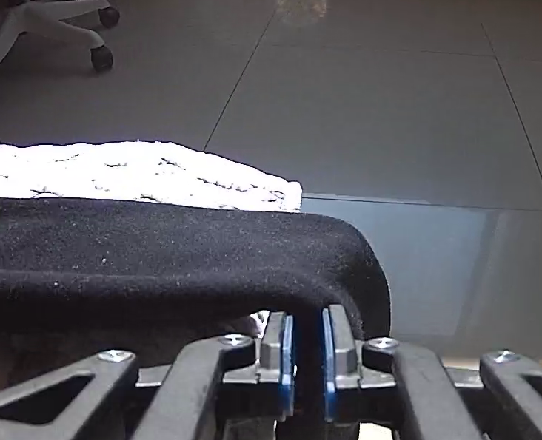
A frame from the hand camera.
The distance from the camera to pixel (400,112) is 41.9 inches.
The z-distance from the camera to pixel (310,11) is 59.5 inches.
Pixel (538,418) appears at a camera distance of 2.6 inches.
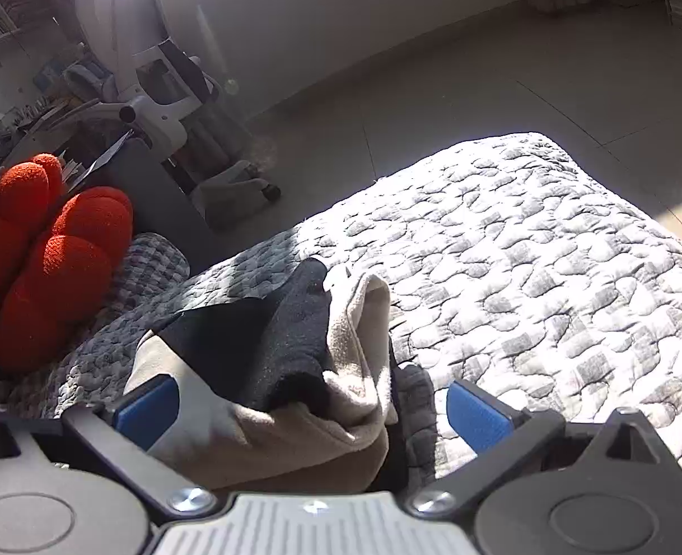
The distance from the camera to pixel (106,37) is 35.7 inches.
The z-distance from the camera to pixel (47,430) is 2.6 inches.
Pixel (239,231) appears at a camera distance of 56.2 inches.
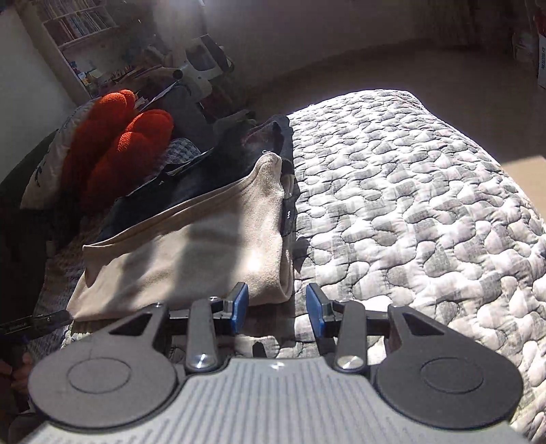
The distance from the camera to pixel (309,30) is 62.8 inches.
The z-distance from the camera to pixel (313,209) is 8.7 inches.
Pixel (488,296) appears at a camera distance of 4.2 inches.
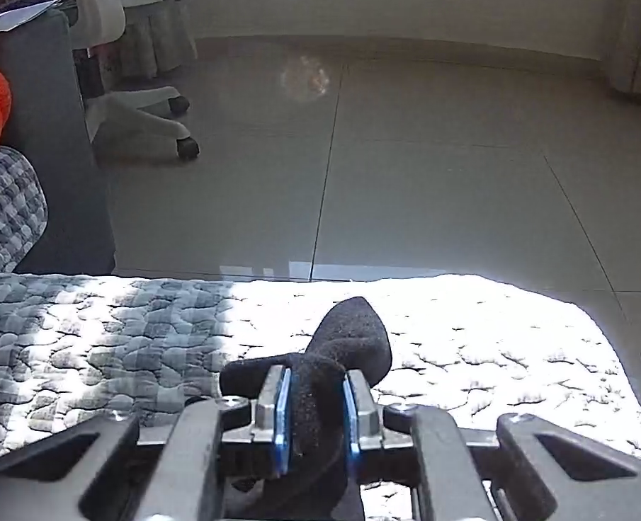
The distance from the camera to pixel (530,381) is 11.2 inches.
The z-distance from the camera to pixel (272,85) is 69.4 inches.
Pixel (435,70) appears at a camera distance of 74.3 inches.
